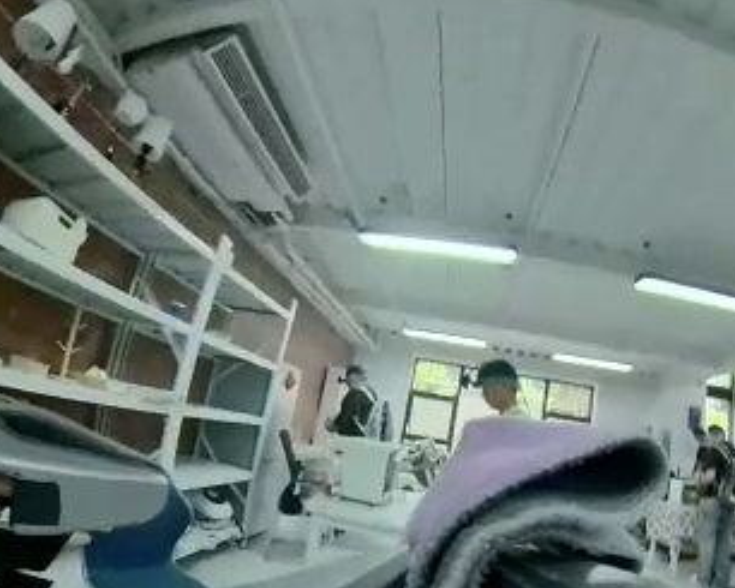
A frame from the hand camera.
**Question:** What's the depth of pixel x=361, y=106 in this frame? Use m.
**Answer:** 2.285 m from the camera.

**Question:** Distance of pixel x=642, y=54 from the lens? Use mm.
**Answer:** It's roughly 1312 mm from the lens.

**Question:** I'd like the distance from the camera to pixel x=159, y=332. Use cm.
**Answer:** 254.7 cm.

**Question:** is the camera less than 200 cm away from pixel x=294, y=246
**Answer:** nope

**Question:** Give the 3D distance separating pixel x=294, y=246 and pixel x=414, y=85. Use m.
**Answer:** Somewhere around 2.180 m.

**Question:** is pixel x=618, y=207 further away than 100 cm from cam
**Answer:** yep

